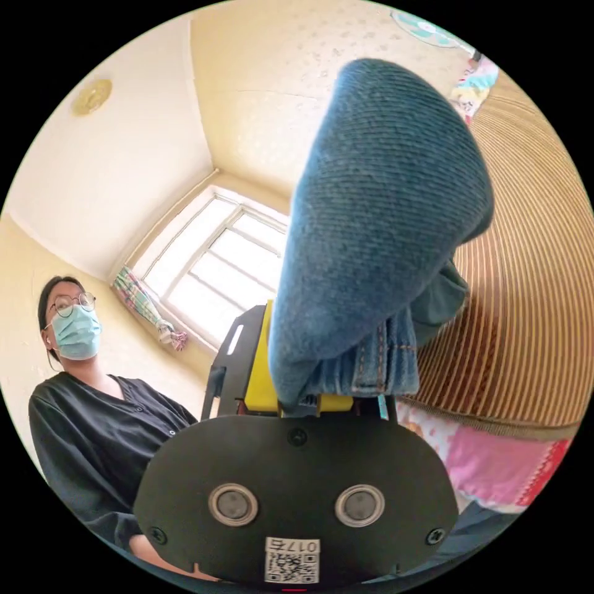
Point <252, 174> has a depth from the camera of 2.03 metres.
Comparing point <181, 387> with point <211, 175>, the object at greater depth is point <211, 175>.
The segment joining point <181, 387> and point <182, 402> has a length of 0.21 metres.
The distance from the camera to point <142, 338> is 1.33 metres.
